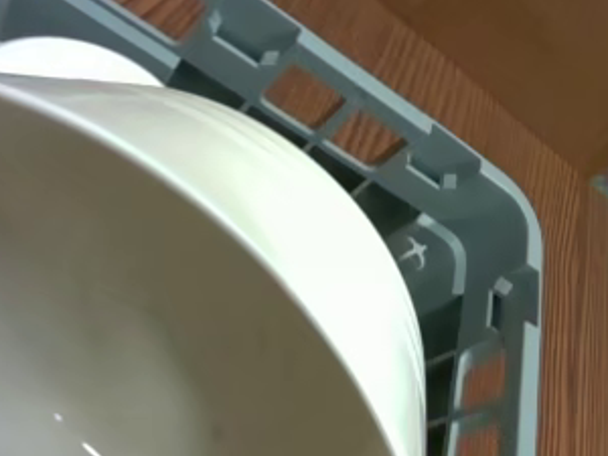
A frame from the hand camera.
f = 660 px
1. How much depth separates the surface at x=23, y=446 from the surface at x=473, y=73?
0.329 meters.
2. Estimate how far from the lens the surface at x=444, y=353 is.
0.284 meters.
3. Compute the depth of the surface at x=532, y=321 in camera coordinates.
0.251 meters.
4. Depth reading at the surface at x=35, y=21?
0.268 meters.
